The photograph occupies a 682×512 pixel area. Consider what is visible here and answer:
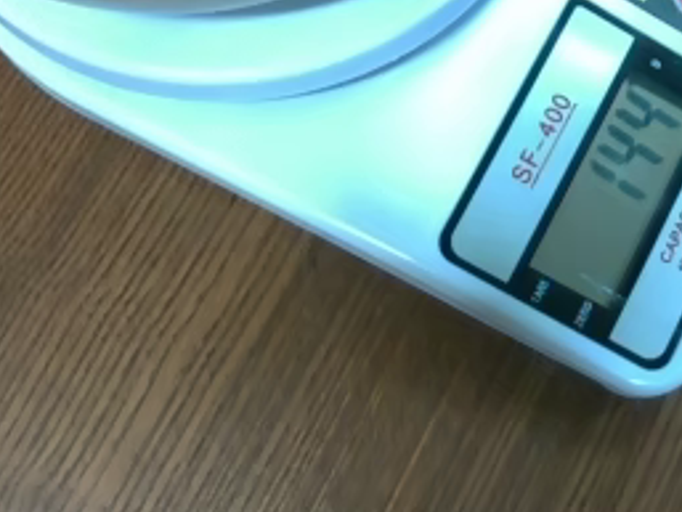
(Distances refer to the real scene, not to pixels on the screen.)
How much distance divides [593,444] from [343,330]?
63mm

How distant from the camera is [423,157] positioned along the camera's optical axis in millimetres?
184

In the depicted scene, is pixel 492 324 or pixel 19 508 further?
pixel 19 508

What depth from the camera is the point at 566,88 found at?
0.611 feet

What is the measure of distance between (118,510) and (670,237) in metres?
0.14

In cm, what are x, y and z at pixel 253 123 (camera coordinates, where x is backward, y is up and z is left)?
(-19.1, 2.8, 1.8)

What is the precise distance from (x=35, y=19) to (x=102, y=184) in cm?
4.2

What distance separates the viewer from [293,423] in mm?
198

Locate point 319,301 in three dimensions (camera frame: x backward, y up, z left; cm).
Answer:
(-20.4, -1.1, 0.4)

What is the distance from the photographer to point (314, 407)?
0.650ft

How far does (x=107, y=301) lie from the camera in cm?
21.0

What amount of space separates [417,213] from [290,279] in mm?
39

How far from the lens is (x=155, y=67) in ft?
0.61

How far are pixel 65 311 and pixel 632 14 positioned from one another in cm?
14.7

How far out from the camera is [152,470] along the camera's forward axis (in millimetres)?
199

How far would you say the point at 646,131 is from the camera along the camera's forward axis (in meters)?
0.18

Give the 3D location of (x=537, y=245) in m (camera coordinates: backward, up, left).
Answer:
(-0.180, 0.002, -0.042)

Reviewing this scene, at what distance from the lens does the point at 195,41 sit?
0.18m

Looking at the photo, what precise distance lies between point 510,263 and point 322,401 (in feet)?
0.18

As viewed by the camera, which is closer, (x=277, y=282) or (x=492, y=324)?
(x=492, y=324)
